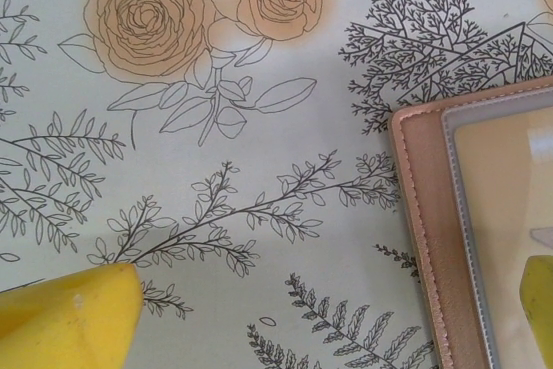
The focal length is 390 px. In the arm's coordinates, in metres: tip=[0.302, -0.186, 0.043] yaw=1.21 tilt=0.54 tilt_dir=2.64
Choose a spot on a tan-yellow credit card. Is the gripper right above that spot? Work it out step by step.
Tan-yellow credit card: at (550, 176)
Where the gripper would land: (322, 253)
Gap right in the image ≈ 0.070 m
Gap up in the image ≈ 0.023 m
Image right, in the arm's axes = (cos(yaw), sin(yaw)) = (cos(1.21), sin(1.21)) = (0.353, 0.936)
Image up, in the arm's axes = (-sin(yaw), cos(yaw)) = (-0.936, 0.353)
Move = gap right * image right + gap up * image up = 0.070 * (0.353, 0.936) + 0.023 * (-0.936, 0.353) = (0.003, 0.074) m
Goal = tip + move = (0.302, -0.186) + (0.003, 0.074) = (0.305, -0.112) m
Distance to move = sqrt(0.003^2 + 0.074^2) = 0.074 m
Lined up (within 0.02 m)? 0.074 >= 0.02, so no
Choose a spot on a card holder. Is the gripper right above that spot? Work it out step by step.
Card holder: at (516, 171)
Where the gripper would land: (322, 253)
Gap right in the image ≈ 0.060 m
Gap up in the image ≈ 0.025 m
Image right, in the arm's axes = (cos(yaw), sin(yaw)) = (cos(1.21), sin(1.21)) = (0.353, 0.936)
Image up, in the arm's axes = (-sin(yaw), cos(yaw)) = (-0.936, 0.353)
Move = gap right * image right + gap up * image up = 0.060 * (0.353, 0.936) + 0.025 * (-0.936, 0.353) = (-0.002, 0.065) m
Goal = tip + move = (0.302, -0.186) + (-0.002, 0.065) = (0.300, -0.121) m
Distance to move = sqrt((-0.002)^2 + 0.065^2) = 0.065 m
Lined up (within 0.02 m)? 0.065 >= 0.02, so no
